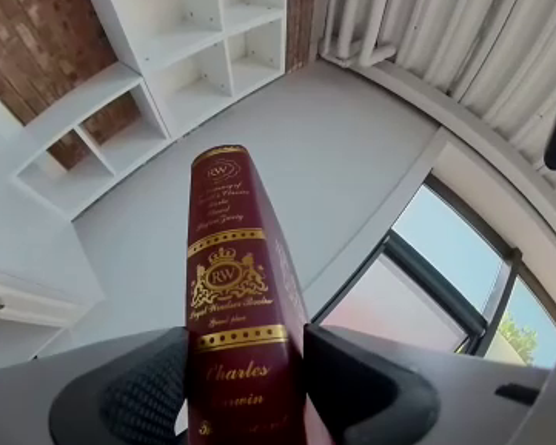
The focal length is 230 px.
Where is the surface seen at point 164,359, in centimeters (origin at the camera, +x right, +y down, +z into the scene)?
(-4.5, 5.6, 8.0)

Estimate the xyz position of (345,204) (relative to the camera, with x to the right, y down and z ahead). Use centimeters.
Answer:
(31.6, -8.5, 107.8)

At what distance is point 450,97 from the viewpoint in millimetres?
1340

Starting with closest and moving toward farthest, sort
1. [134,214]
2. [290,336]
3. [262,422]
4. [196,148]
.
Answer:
1. [262,422]
2. [290,336]
3. [134,214]
4. [196,148]

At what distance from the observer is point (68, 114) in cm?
47.9

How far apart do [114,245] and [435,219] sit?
75.17 inches

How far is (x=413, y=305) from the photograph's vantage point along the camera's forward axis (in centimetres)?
123.5

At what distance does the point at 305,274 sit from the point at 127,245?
810 millimetres

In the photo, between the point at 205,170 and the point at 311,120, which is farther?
the point at 311,120

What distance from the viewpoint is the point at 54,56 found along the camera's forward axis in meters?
0.457

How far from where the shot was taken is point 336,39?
1295 millimetres

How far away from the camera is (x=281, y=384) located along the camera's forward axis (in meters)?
0.091

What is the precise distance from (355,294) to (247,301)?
1268mm

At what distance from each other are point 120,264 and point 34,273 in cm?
59.7

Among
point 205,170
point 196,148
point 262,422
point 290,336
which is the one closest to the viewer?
point 262,422

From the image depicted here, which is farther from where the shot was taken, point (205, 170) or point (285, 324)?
point (205, 170)

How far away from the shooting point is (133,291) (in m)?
0.864

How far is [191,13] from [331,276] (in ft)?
3.757

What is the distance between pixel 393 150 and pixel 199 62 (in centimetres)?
109.6

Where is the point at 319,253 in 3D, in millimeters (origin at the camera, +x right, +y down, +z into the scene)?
(174, 129, 974)

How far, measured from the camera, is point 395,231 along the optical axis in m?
1.302

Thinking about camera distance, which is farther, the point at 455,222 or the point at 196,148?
the point at 455,222

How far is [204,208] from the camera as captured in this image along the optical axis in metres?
0.125
